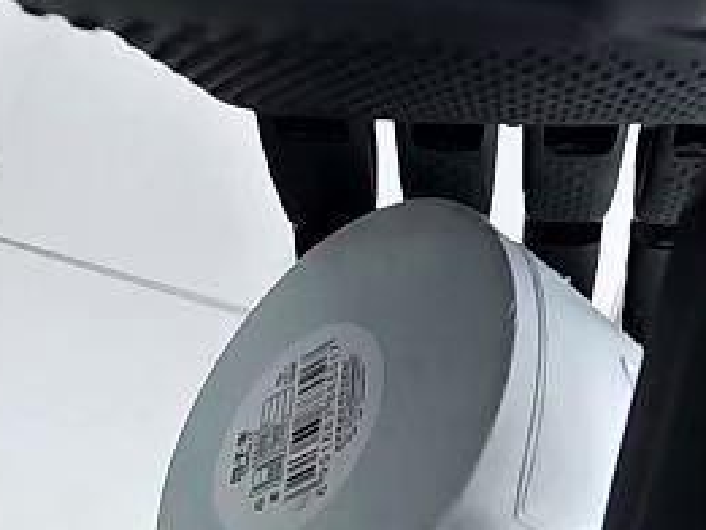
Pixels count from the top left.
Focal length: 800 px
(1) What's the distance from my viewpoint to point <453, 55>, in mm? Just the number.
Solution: 84
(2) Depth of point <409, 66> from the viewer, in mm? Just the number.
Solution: 89
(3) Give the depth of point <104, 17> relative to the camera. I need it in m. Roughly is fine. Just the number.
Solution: 0.07
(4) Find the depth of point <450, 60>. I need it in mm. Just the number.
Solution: 86
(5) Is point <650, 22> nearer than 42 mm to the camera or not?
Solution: no
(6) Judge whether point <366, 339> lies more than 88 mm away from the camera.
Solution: yes
